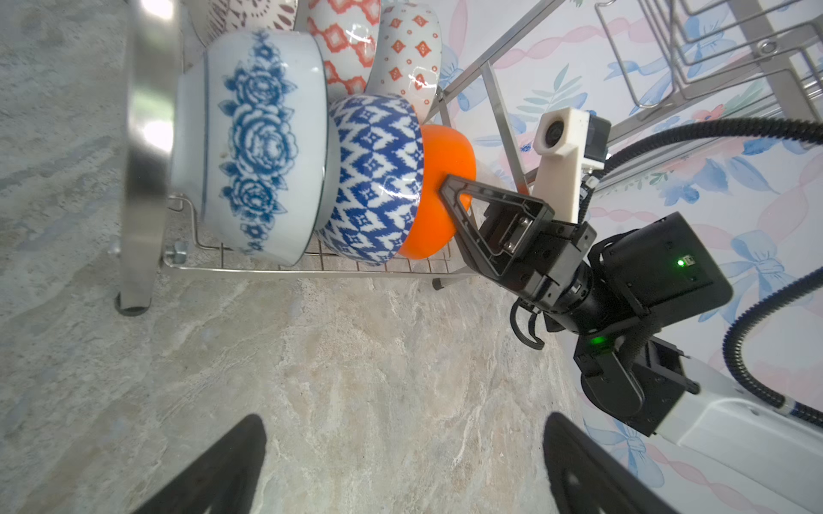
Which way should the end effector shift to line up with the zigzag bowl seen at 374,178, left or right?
left
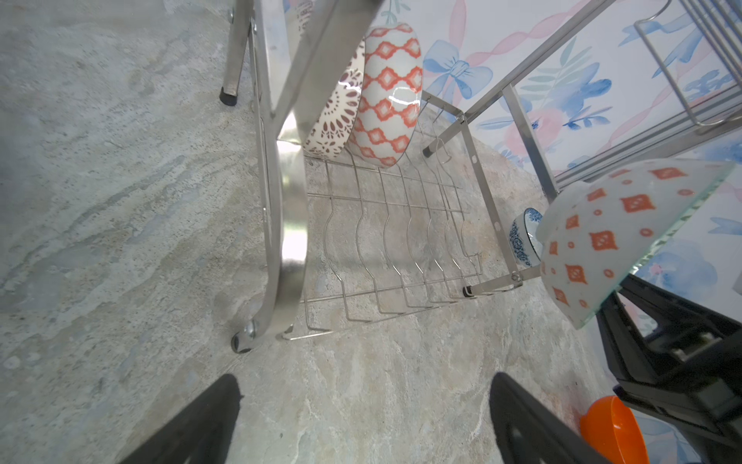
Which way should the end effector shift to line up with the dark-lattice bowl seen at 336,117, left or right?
left
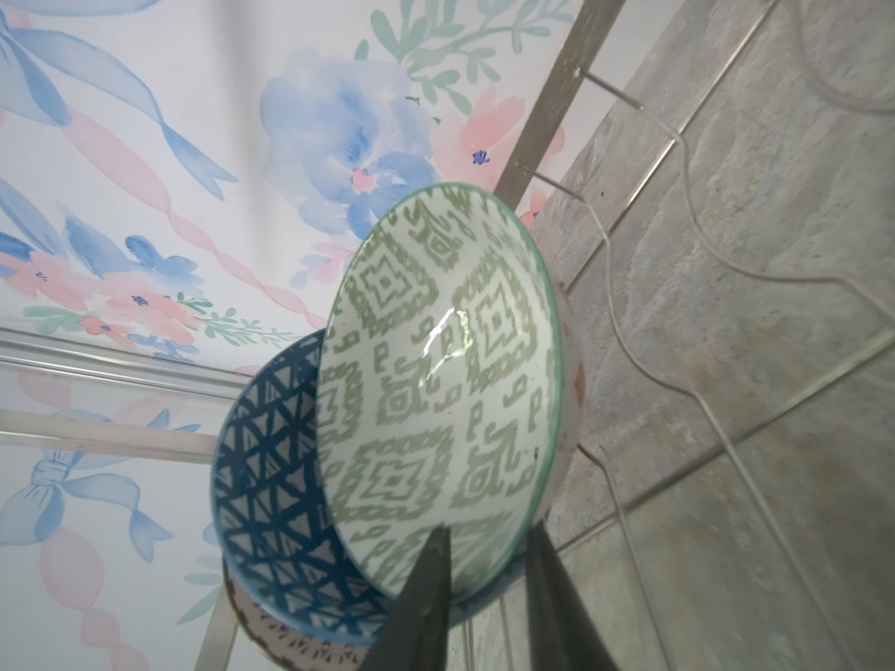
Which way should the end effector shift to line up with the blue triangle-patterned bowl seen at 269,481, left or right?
left
